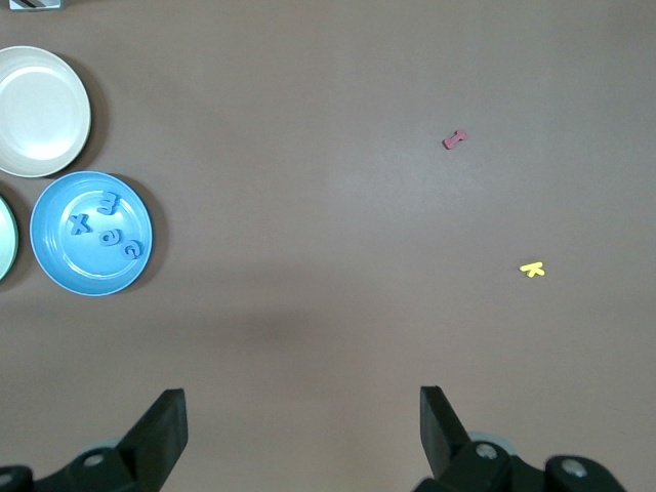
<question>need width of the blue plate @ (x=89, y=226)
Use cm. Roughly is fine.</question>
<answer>About 20 cm.</answer>
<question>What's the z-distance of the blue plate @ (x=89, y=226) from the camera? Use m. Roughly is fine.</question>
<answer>Estimated at 0.64 m.</answer>
